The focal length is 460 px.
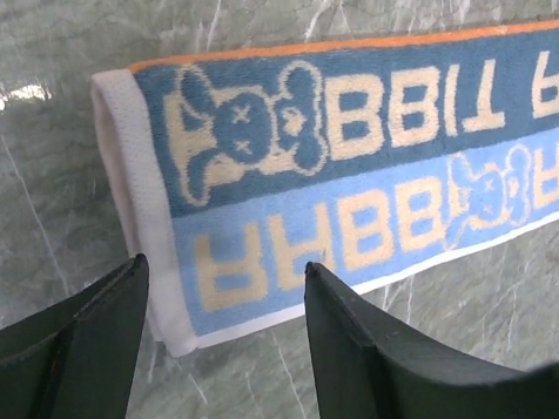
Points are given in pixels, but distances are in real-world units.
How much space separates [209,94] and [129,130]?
0.037 meters

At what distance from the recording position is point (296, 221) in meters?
0.224

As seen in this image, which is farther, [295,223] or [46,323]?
[295,223]

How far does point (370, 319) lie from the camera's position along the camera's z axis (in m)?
0.097

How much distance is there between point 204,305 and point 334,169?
91 millimetres

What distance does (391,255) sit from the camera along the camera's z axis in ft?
0.847

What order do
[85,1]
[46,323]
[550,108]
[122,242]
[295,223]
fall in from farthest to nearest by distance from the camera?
[550,108], [295,223], [122,242], [85,1], [46,323]

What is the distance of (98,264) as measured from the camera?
0.193m

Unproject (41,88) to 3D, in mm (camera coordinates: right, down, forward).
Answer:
(-92, -47, 172)

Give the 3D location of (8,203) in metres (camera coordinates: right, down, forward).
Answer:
(-0.106, -0.002, 0.172)

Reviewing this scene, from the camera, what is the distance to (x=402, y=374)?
6.5cm

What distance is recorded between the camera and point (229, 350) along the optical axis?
232 millimetres

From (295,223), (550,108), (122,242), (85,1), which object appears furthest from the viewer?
(550,108)

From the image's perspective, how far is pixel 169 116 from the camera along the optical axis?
0.184m

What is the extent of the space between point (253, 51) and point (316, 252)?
0.333ft

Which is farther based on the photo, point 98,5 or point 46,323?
point 98,5

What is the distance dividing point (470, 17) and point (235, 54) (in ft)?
0.509

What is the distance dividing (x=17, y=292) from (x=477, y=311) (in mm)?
284

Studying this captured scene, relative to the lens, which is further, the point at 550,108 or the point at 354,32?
the point at 550,108

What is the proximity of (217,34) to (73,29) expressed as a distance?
61 millimetres

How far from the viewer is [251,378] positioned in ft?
0.793

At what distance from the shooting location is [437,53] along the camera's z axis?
25.1cm

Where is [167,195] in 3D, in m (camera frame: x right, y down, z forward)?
(-0.047, -0.006, 0.190)
